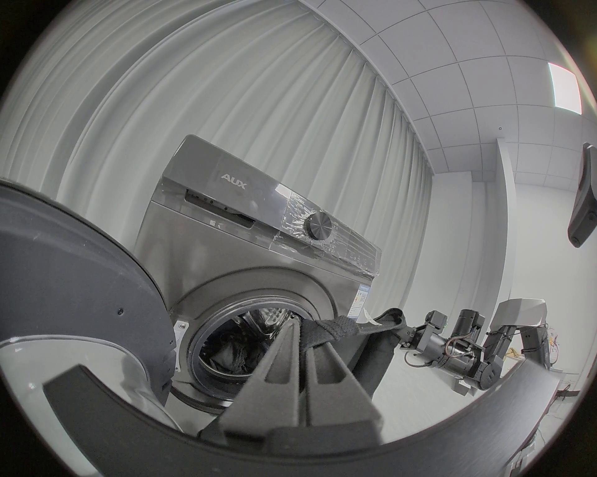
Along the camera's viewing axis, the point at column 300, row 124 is eighty-seven centimetres out.
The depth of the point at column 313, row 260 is thirty-five centimetres.
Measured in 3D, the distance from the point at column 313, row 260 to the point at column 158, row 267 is twenty-nine centimetres.
